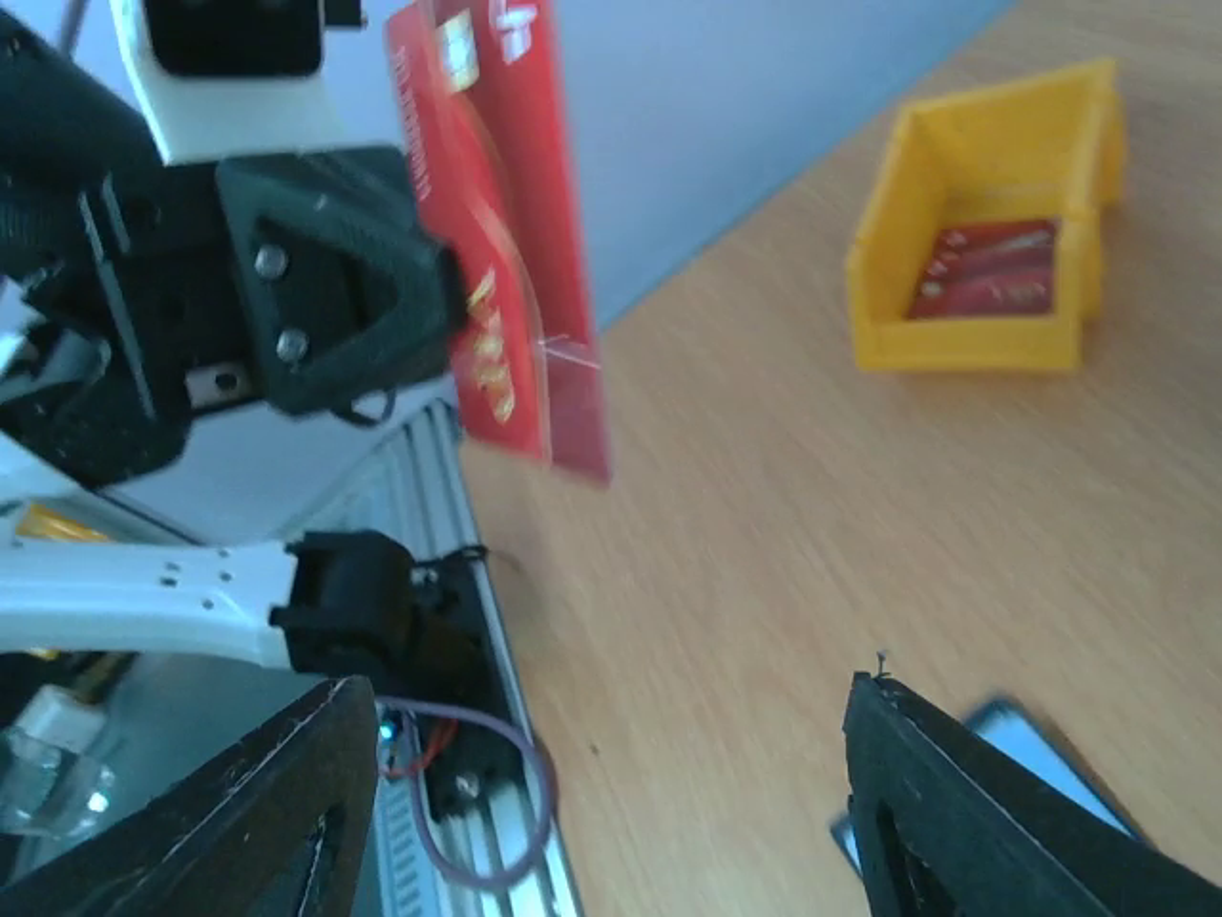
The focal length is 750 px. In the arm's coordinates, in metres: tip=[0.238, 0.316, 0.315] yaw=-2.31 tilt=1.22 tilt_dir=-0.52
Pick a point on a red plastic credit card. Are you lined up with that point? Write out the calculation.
Red plastic credit card: pixel (472, 62)
Spot straight below the gripper: below the picture
Error right in the picture: about 0.003 m
Error up in the picture: about 0.092 m
Picture right, in the arm's axes = (cos(yaw), sin(yaw)) = (cos(-2.31), sin(-2.31)) = (-0.674, -0.739)
Picture up, in the arm's axes = (-sin(yaw), cos(yaw)) = (0.739, -0.674)
Move = error right * picture right + error up * picture up = 0.003 * (-0.674, -0.739) + 0.092 * (0.739, -0.674) = (0.066, -0.064) m
New position = tip + move = (0.238, 0.316) + (0.066, -0.064) = (0.304, 0.252) m
Length of the move = sqrt(0.066^2 + (-0.064)^2) = 0.092 m
Lined up (within 0.02 m)? 0.092 >= 0.02, so no
